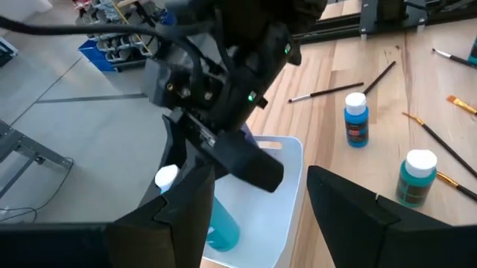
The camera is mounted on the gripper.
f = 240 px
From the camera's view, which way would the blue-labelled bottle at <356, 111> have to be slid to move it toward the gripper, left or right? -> left
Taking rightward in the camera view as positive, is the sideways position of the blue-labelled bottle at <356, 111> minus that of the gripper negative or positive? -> positive
